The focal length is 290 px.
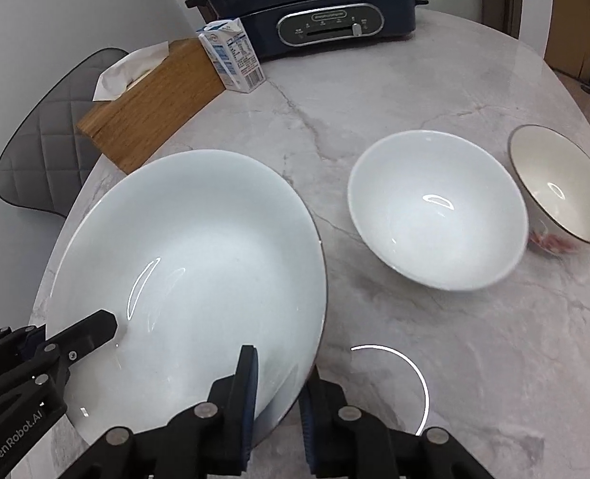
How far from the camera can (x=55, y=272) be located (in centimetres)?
32.9

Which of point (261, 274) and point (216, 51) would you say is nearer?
point (261, 274)

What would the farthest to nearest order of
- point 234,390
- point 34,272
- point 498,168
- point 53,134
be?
point 34,272 > point 53,134 > point 498,168 > point 234,390

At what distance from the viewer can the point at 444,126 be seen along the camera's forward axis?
0.282 m

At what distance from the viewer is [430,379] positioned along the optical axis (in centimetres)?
17.4

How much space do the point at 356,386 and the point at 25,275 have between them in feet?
3.106

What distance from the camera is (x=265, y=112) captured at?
0.354m

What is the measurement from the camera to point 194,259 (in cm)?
18.4

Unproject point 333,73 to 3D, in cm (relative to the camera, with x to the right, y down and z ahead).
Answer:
(5.8, -24.1, 37.2)

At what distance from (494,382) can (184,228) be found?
9.74 inches

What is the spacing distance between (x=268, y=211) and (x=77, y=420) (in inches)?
6.30

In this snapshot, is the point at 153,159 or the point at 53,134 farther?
the point at 53,134

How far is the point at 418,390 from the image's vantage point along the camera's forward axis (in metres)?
0.172

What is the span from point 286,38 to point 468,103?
27.1 cm

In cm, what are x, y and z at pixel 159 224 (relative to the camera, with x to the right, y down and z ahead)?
(-9.0, -1.3, 18.3)

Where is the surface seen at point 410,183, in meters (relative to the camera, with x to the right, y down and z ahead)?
(0.090, -0.046, 0.217)

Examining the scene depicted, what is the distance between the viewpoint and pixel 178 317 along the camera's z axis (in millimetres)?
173

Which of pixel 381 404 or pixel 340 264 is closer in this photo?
pixel 381 404

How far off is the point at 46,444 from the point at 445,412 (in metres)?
0.449

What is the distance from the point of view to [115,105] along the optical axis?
0.312 m

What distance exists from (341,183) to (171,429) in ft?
0.807

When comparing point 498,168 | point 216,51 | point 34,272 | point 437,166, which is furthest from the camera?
point 34,272

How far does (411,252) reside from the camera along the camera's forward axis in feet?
0.723
